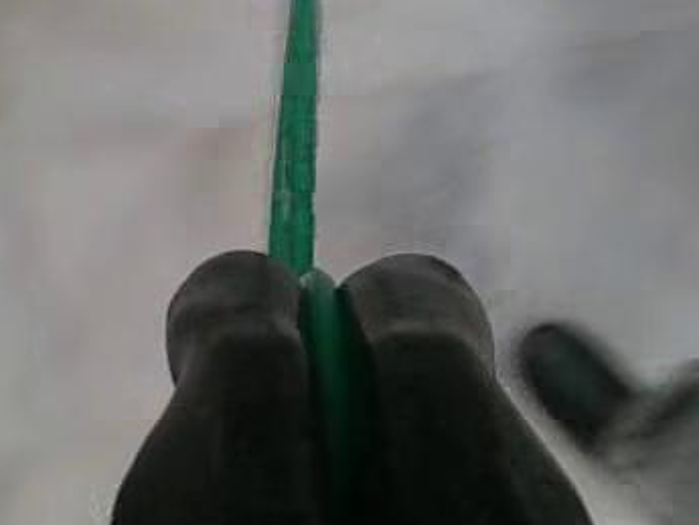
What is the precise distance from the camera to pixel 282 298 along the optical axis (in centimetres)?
8.5

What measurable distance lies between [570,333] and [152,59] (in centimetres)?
39.9

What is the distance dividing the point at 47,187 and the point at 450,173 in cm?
33.9

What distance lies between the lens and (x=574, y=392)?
58.2 cm

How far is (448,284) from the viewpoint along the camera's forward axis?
0.090m

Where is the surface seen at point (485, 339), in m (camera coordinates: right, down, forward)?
(0.014, 0.008, 0.087)

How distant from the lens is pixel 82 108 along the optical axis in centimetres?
68.2

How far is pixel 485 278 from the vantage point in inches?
24.60

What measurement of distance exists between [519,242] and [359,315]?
557 millimetres

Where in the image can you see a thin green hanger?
(304,76)

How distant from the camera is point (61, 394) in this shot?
2.247ft

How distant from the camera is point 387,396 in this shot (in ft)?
0.227

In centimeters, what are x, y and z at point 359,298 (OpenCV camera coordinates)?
(0.1, 0.4, 8.4)

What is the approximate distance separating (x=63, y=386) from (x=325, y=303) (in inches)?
25.65

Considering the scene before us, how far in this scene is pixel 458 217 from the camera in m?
0.628
